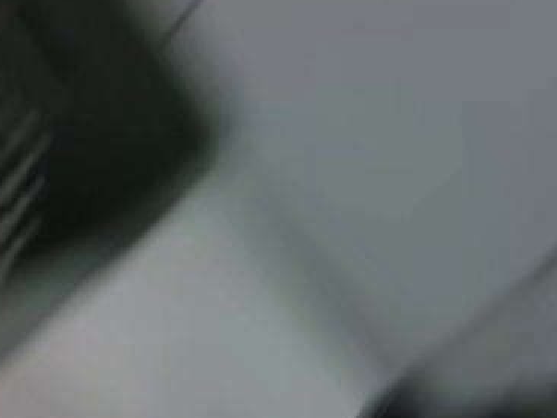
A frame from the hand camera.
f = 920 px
In the depth comparison of the spot at x=285, y=335 and the spot at x=103, y=118, the closer one is the spot at x=103, y=118.
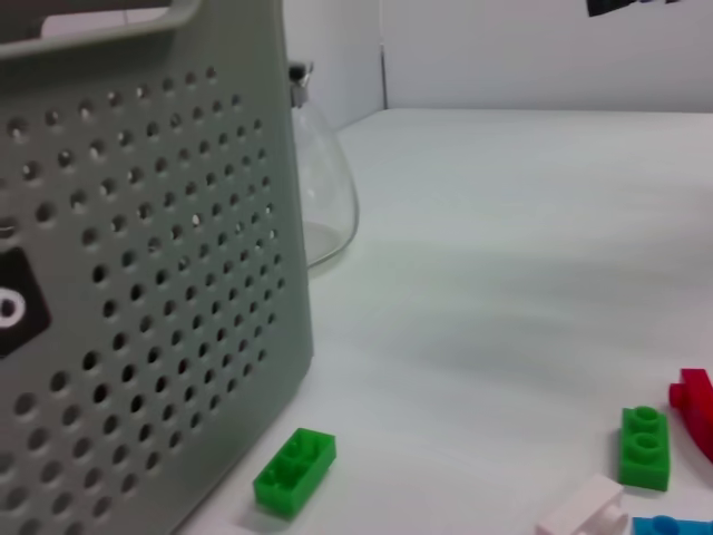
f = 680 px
In the depth comparison of the spot at x=689, y=225 and the spot at x=557, y=360, the closer one is the spot at x=557, y=360.
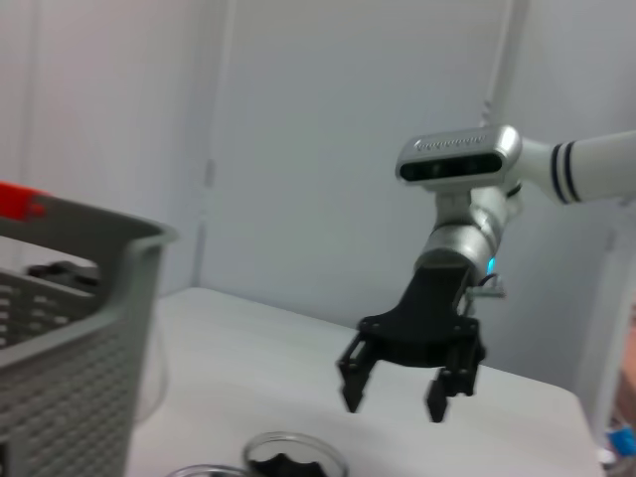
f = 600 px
In the depth comparison of the spot at x=456, y=405 and the spot at x=465, y=220, the closer one is the spot at x=465, y=220.
